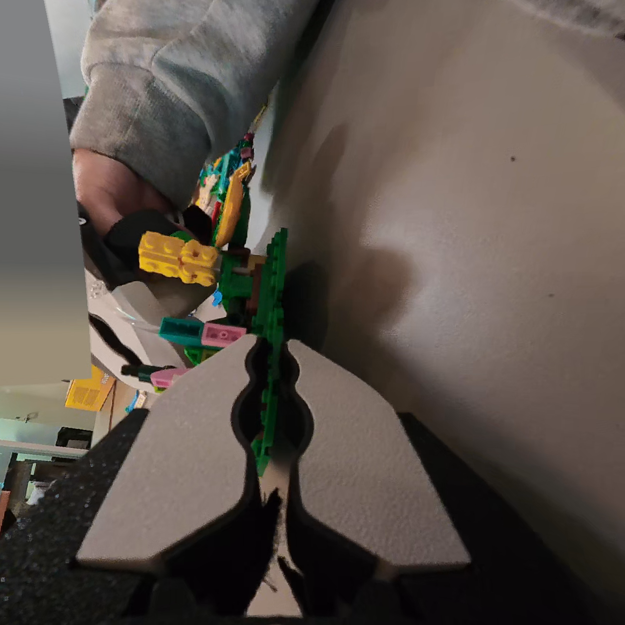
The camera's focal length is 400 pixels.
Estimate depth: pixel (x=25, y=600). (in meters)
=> 0.048
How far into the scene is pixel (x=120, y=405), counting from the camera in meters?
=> 0.530
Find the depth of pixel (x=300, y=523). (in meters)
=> 0.066
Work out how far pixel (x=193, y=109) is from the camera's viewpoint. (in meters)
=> 0.257
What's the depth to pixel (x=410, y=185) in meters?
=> 0.159
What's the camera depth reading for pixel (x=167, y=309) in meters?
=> 0.186
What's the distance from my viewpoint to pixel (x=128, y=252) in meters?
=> 0.190
